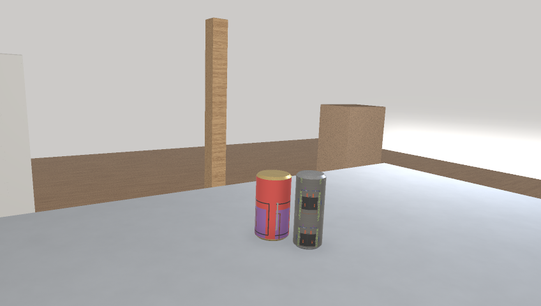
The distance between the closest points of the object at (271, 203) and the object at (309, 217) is 0.016 m.
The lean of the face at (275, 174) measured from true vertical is 88°.
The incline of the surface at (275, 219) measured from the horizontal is 90°.
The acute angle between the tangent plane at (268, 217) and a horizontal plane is 90°.
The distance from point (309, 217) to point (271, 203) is 0.074 m.
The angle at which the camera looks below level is 10°.
